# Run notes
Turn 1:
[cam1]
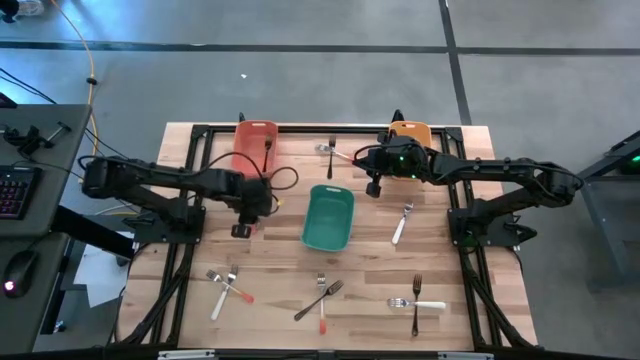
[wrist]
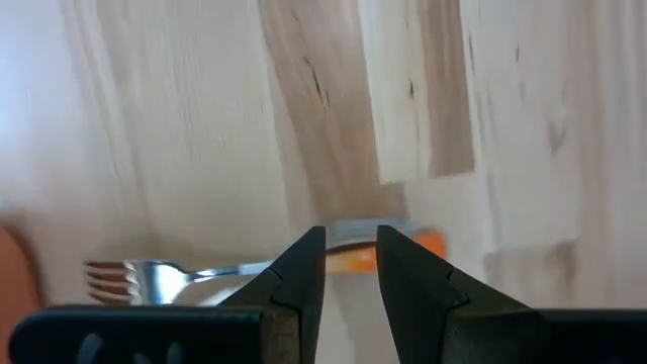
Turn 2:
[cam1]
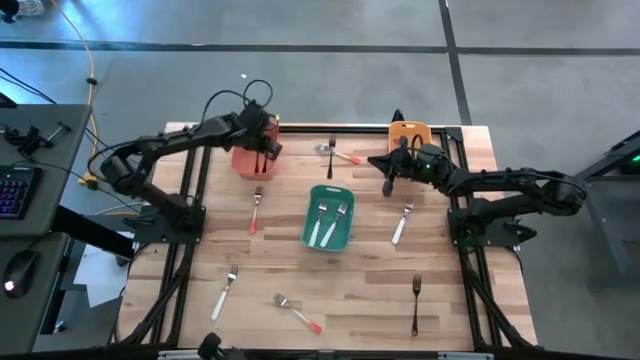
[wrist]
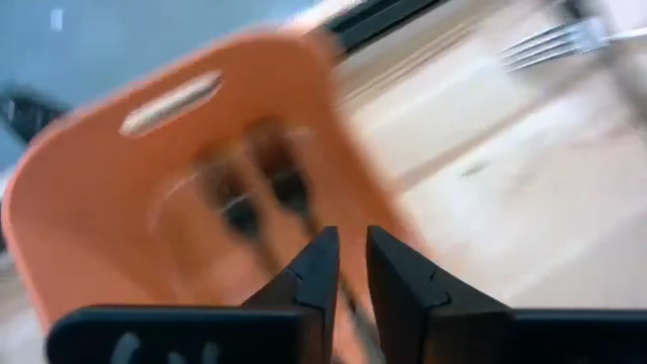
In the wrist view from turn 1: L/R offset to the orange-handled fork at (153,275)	9.0 cm to the left.
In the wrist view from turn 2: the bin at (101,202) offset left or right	12.0 cm to the left.
